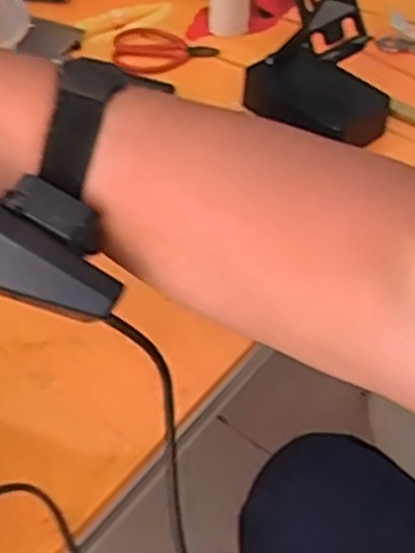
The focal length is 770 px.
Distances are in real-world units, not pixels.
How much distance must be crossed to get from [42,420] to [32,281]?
0.194 m

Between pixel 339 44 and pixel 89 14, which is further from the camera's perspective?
pixel 89 14

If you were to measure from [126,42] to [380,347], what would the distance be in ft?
1.841

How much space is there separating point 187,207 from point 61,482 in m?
0.217

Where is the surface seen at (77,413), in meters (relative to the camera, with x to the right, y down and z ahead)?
(-0.078, 0.082, 0.477)

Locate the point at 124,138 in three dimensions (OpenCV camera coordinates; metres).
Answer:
(-0.033, -0.054, 0.301)

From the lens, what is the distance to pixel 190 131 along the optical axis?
11.80 inches

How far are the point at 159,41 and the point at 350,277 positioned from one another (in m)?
0.559

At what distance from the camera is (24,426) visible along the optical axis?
47.0 cm

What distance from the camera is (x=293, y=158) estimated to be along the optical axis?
0.300 meters

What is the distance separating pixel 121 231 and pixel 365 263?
100mm

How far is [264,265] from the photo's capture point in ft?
0.987

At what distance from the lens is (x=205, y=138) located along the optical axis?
298 millimetres

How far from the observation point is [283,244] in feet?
0.969

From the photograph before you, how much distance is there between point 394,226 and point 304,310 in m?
0.049

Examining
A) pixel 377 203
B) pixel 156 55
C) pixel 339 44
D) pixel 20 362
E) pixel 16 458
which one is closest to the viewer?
pixel 377 203

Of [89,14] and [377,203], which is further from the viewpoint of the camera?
[89,14]

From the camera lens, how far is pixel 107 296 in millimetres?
311

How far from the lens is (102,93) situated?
1.012ft

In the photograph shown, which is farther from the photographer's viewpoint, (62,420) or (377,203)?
(62,420)

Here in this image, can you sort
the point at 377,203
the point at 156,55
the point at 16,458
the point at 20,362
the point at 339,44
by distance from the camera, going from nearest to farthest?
the point at 377,203 → the point at 16,458 → the point at 20,362 → the point at 339,44 → the point at 156,55

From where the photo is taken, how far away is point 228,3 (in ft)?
2.527

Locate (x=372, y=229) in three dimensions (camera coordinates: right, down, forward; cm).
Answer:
(6.2, -1.8, 28.6)
